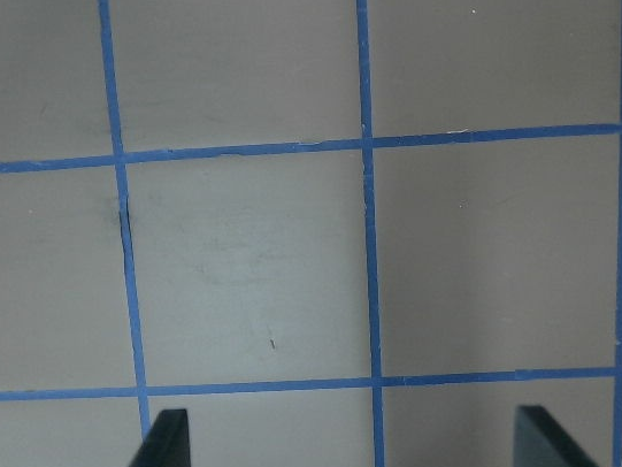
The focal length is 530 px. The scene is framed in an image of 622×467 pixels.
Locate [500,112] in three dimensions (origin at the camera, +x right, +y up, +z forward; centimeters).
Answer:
(17.8, 11.4, 50.0)

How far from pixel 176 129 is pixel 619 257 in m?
0.445

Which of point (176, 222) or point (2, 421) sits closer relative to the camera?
point (176, 222)

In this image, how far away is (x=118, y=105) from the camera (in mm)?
509

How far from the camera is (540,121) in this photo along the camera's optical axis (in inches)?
19.66

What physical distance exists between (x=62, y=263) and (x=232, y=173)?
0.196 meters

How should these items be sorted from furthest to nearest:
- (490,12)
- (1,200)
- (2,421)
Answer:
(2,421) > (1,200) > (490,12)

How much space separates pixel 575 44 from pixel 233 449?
519 millimetres

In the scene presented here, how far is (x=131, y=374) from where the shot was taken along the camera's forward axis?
54.9 cm

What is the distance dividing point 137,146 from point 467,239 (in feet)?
1.093

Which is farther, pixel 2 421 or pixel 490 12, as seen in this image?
pixel 2 421

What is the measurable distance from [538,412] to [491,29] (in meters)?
0.435

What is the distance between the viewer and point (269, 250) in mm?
526

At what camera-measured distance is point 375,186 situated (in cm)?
51.3

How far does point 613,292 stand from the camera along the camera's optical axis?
1.707 feet

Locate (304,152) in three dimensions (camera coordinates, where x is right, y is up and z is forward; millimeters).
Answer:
(-7, 78, 511)

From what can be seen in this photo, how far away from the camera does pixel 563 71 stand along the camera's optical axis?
1.615 feet

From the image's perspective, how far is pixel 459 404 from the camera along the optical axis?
1.779ft

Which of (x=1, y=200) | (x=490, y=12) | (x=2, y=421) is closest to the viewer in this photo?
(x=490, y=12)

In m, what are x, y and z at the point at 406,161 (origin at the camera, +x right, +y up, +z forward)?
(0.091, 0.069, 0.509)

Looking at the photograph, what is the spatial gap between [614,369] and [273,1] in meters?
0.489

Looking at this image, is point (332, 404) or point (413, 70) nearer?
point (413, 70)

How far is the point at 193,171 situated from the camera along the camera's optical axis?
1.695 ft
